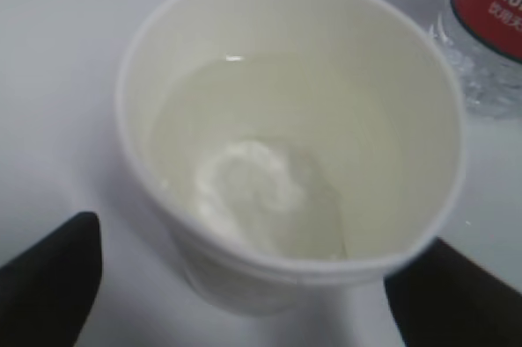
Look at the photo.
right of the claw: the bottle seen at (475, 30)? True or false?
true
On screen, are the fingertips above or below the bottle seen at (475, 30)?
In the picture, the fingertips are below the bottle seen at (475, 30).
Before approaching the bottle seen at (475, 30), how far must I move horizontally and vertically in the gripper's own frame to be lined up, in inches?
The gripper should go 3.7 in right and 1.7 in up.
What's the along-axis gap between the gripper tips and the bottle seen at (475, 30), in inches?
It's 3.2 in.
